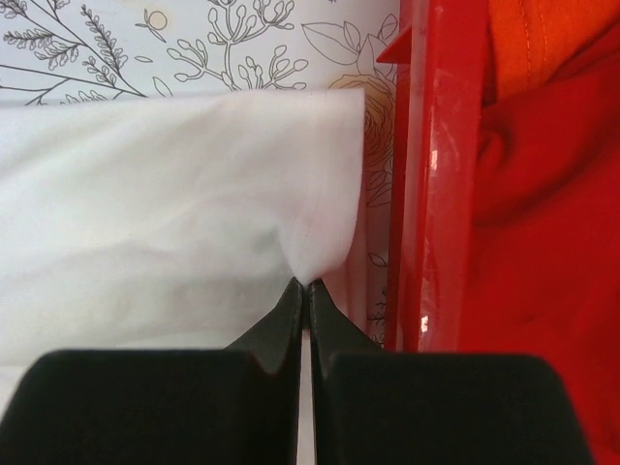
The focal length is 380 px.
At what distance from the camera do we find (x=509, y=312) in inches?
5.28

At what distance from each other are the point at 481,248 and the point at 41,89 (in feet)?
0.57

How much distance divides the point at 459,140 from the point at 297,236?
0.270ft

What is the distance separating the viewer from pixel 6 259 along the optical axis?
15.2cm

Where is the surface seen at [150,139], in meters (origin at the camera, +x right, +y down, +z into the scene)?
(-0.063, -0.038, 0.149)

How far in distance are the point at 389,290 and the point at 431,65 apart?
0.10m

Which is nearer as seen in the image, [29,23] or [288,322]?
[288,322]

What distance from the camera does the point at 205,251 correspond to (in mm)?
158

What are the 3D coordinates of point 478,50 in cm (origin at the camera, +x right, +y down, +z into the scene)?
(3.8, -4.2, 8.5)

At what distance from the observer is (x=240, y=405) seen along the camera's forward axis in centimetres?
3.5

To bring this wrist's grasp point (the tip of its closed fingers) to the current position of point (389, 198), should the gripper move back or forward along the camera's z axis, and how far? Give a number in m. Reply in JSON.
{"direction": "forward", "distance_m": 0.019}

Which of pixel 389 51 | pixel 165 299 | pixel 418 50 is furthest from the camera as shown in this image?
pixel 165 299

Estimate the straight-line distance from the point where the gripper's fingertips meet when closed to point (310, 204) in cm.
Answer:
3.4

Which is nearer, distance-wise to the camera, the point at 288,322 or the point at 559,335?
the point at 288,322

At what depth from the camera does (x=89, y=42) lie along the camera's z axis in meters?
0.15

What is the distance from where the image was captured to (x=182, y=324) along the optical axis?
6.44 inches

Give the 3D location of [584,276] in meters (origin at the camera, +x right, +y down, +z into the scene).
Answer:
(0.094, 0.014, 0.129)

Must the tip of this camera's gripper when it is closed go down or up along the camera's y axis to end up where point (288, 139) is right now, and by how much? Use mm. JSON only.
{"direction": "up", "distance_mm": 59}

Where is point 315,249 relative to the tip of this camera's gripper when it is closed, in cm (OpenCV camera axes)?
(0.3, -1.4, 0.5)

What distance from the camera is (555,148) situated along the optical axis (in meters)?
0.12

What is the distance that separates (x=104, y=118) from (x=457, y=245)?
0.14 meters

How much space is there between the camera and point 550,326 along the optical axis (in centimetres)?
14.0

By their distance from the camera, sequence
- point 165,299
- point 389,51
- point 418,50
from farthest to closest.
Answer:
1. point 165,299
2. point 389,51
3. point 418,50

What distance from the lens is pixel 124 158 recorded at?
0.15 m

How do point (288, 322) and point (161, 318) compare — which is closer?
point (288, 322)

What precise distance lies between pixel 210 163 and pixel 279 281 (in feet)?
0.19

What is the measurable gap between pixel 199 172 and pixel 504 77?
122mm
